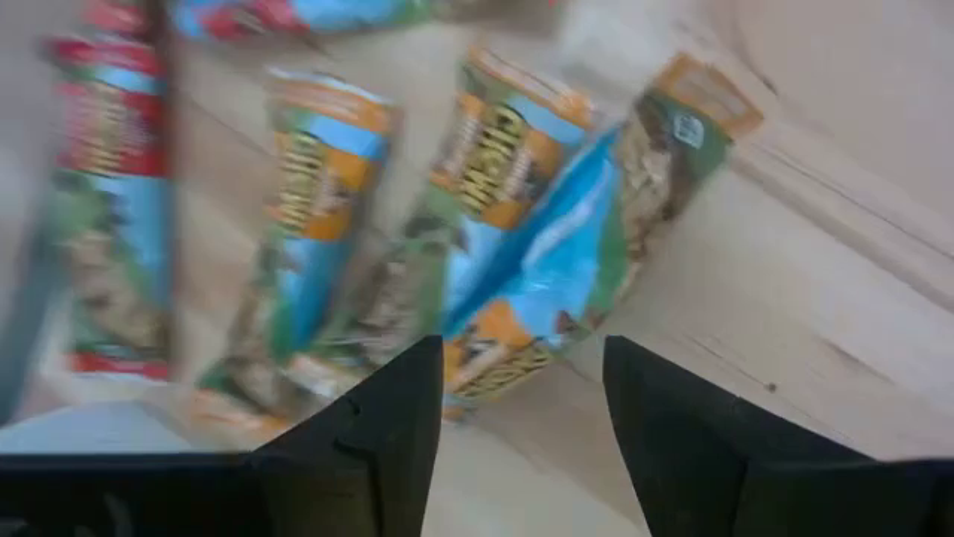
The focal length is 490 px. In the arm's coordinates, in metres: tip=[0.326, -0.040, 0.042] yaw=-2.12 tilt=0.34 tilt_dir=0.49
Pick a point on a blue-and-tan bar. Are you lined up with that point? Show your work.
Blue-and-tan bar: at (561, 245)
Where the gripper would land: (551, 313)
Error right in the image ≈ 0.002 m
Error up in the image ≈ 0.020 m
Image right, in the arm's axes = (cos(yaw), sin(yaw)) = (cos(-2.12), sin(-2.12)) = (-0.522, -0.853)
Image up, in the arm's axes = (-sin(yaw), cos(yaw)) = (0.853, -0.522)
Move = error right × image right + error up × image up = 0.002 × (-0.522, -0.853) + 0.020 × (0.853, -0.522) = (0.016, -0.012) m
Goal = tip + move = (0.326, -0.040) + (0.016, -0.012) = (0.342, -0.052) m
Distance to move = √(0.016² + (-0.012)²) = 0.02000 m
Lined up (within 0.02 m)? 0.02000 ≥ 0.02, so no
